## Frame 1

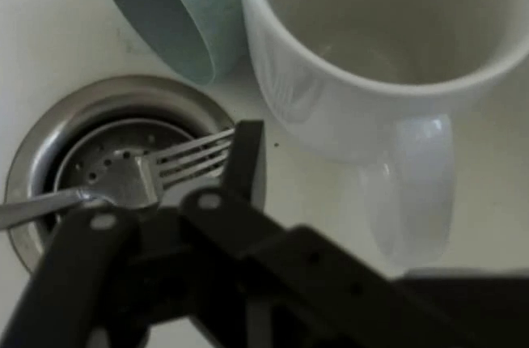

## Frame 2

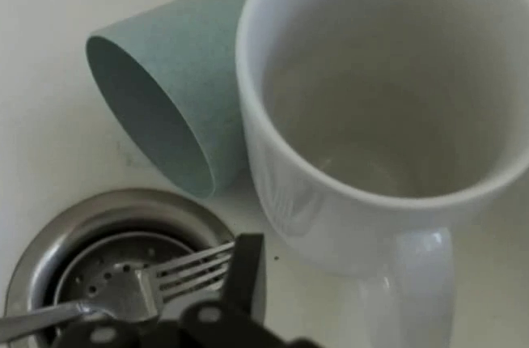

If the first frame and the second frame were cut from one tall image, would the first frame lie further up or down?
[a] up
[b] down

b

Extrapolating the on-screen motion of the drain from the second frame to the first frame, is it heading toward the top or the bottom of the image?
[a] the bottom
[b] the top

b

